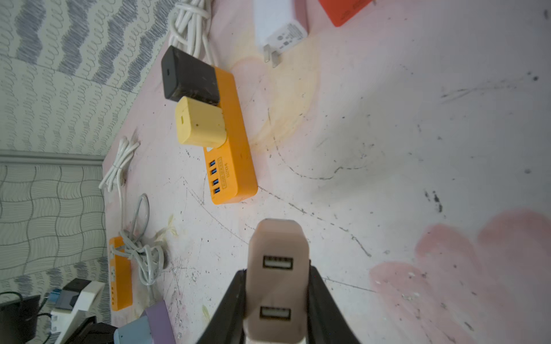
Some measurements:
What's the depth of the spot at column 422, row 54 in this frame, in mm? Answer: approximately 134 mm
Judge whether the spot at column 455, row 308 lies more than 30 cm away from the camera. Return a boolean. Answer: false
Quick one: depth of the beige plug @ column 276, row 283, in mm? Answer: approximately 80 mm
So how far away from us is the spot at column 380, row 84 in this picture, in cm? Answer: approximately 15.0 cm
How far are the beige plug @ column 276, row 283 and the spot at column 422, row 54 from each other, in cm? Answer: approximately 16.6 cm
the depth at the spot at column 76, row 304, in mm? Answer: approximately 300 mm
